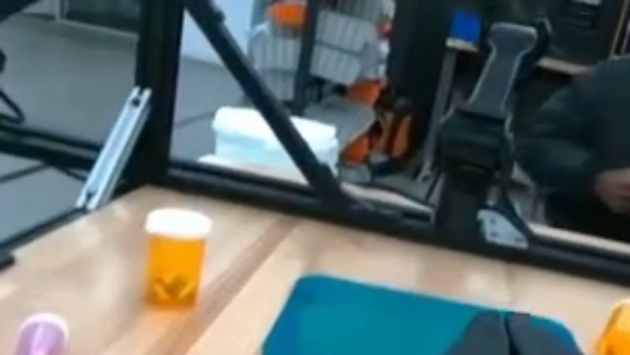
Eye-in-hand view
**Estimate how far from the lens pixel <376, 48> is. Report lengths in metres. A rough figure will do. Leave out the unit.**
2.87

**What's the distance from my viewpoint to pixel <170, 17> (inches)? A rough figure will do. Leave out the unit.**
30

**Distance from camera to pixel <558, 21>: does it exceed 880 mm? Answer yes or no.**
no

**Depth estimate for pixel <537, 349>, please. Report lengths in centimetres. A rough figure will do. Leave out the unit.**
8

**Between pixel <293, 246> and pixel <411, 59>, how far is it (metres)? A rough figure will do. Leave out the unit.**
2.84

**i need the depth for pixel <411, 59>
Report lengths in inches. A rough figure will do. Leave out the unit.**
134

